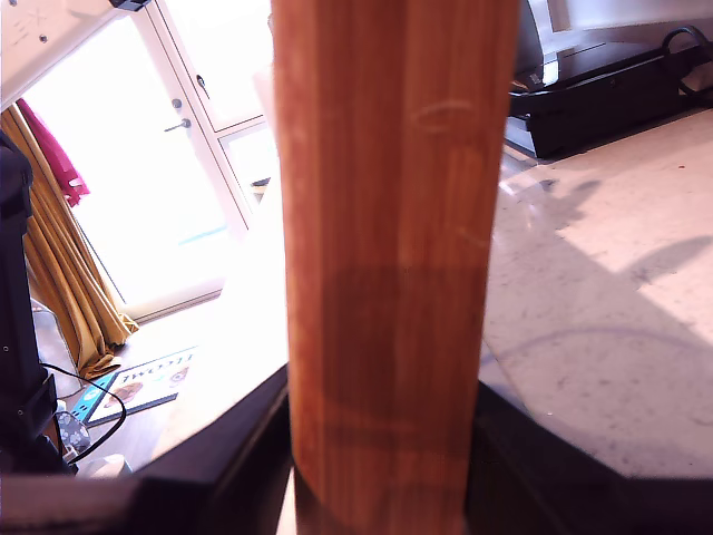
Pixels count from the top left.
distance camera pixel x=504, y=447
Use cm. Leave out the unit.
8.8

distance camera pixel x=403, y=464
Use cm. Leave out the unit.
10.5

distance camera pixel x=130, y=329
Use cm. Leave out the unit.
280.1

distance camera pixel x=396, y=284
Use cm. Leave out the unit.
9.1

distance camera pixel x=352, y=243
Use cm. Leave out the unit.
8.8

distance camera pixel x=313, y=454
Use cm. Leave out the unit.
10.3

